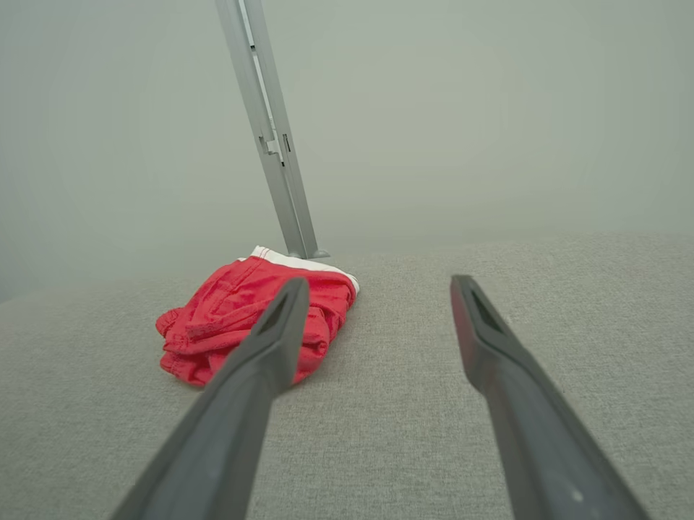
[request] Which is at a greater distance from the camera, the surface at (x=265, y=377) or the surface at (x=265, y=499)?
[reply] The surface at (x=265, y=499) is the farther one.
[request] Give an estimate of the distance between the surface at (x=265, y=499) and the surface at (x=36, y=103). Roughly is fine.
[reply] Around 963 millimetres, point to point.
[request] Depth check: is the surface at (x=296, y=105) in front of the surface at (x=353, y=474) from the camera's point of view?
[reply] No.
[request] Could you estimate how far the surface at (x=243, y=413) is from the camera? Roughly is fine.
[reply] 70 millimetres, roughly.
